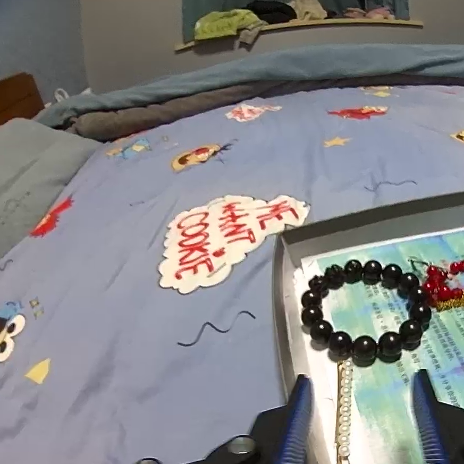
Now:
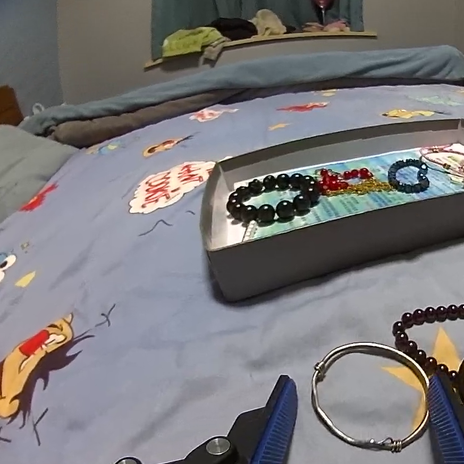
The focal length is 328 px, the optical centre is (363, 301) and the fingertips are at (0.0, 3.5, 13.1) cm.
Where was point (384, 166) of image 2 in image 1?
out of view
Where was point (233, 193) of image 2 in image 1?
[307, 290]
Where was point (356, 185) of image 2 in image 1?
out of view
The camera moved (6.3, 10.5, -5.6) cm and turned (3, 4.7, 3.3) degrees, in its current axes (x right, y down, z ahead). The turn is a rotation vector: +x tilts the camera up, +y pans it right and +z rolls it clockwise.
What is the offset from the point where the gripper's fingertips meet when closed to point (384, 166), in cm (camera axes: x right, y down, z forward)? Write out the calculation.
Match in image 1: out of view, so can't triangulate
Depth by eye ≈ 31.8 cm
Right of the camera ≈ 2.2 cm
Down from the camera ≈ -14.0 cm
From the fingertips = (right, down, depth) - fingertips = (2.2, -14.0, 31.8) - (0.0, 3.5, 13.1) = (2.2, -17.5, 18.7) cm
Between the fingers? no
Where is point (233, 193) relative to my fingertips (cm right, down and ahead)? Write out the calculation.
Match in image 1: (307, 290)
Lens distortion: too large to triangulate
Depth by eye ≈ 26.8 cm
Right of the camera ≈ -11.7 cm
Down from the camera ≈ -9.8 cm
From the fingertips = (right, down, depth) - fingertips = (-11.7, -9.8, 26.8) - (0.0, 3.5, 13.1) = (-11.7, -13.3, 13.7) cm
Between the fingers? no
